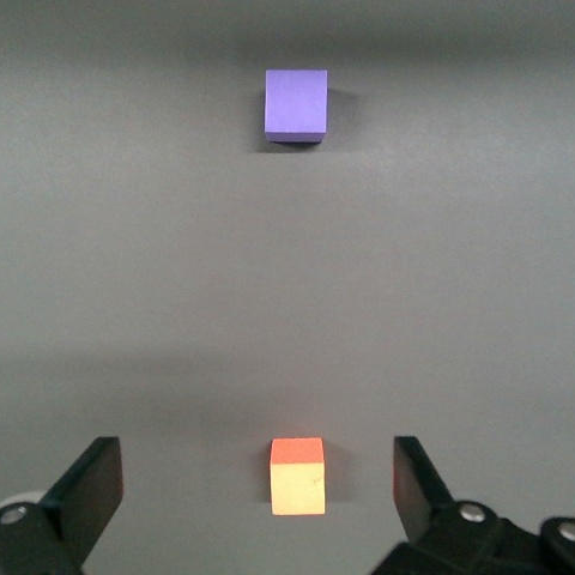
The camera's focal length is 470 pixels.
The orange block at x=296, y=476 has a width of 6 centimetres.
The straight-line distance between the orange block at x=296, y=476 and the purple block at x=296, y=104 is 40 centimetres.
